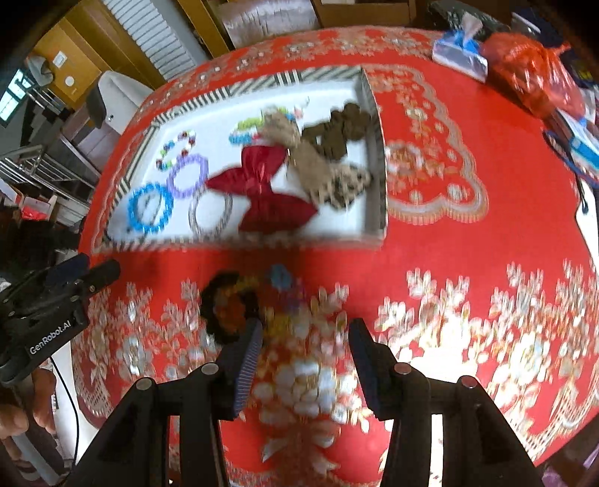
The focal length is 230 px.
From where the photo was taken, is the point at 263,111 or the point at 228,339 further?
the point at 263,111

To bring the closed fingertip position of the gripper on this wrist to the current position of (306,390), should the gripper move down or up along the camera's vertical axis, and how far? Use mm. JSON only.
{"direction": "down", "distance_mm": 61}

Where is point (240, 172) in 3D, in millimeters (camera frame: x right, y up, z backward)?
(-57, 85, -196)

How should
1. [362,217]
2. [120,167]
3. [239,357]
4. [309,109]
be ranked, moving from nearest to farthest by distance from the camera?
[239,357] < [362,217] < [309,109] < [120,167]

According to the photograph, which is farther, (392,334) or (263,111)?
(263,111)

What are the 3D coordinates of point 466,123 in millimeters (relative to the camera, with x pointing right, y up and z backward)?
(200, 172, -187)

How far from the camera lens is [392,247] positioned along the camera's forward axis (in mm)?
174

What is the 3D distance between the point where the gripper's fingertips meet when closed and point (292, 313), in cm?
4.9

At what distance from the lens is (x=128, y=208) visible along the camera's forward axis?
0.672 feet

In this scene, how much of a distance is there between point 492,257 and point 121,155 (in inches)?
24.25

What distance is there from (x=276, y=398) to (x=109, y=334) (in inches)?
9.70

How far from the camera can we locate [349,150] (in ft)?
0.664

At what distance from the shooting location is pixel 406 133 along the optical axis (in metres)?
0.198

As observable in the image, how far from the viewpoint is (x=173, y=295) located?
0.208m

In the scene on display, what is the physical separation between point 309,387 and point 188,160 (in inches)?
11.38

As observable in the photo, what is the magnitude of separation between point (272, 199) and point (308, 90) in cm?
17.8

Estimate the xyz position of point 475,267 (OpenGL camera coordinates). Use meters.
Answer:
(0.145, -0.002, -0.154)

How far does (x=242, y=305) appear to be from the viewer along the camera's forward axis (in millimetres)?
185

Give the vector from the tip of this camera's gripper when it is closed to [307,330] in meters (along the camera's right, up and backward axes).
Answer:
(0.003, -0.014, -0.043)

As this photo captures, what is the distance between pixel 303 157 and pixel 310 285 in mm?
105

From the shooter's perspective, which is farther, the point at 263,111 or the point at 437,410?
the point at 263,111

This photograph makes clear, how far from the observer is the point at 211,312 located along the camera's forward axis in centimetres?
18.3

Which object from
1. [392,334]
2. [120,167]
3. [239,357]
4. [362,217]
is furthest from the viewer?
[120,167]

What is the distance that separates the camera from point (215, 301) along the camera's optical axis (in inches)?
7.32

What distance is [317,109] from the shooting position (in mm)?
225

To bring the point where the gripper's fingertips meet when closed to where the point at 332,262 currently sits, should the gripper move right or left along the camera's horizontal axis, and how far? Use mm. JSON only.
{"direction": "right", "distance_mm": 23}

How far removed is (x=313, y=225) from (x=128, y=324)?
24.2 cm
